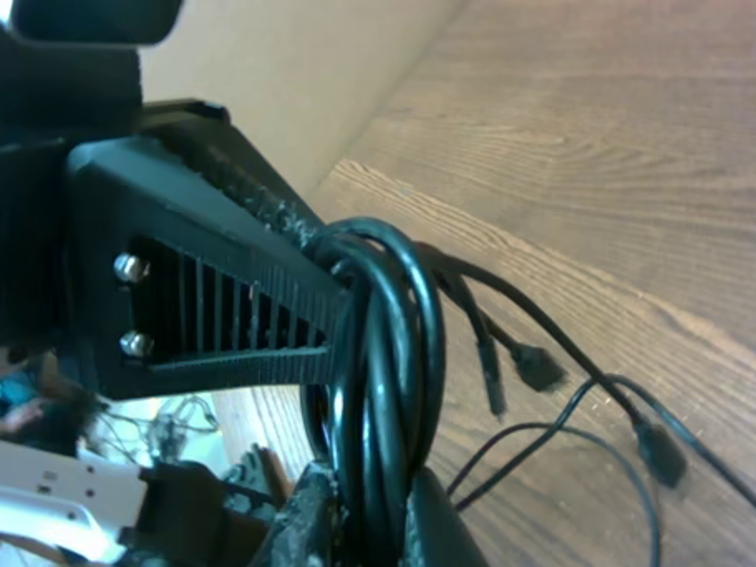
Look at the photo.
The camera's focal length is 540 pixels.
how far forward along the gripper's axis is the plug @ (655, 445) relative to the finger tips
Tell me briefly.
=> 8.0 inches forward.
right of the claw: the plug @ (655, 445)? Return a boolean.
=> true
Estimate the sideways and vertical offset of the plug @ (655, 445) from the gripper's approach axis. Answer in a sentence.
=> It's 6.7 inches right and 6.3 inches down in the gripper's frame.
